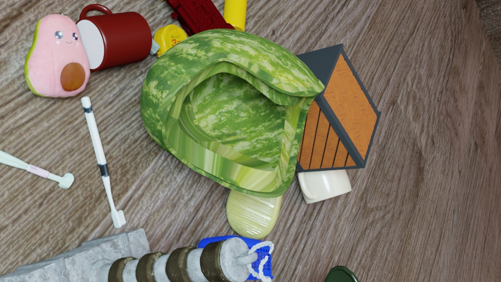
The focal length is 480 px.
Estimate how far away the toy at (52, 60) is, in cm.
62.0
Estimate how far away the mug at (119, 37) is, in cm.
68.0
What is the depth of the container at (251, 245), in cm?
76.8
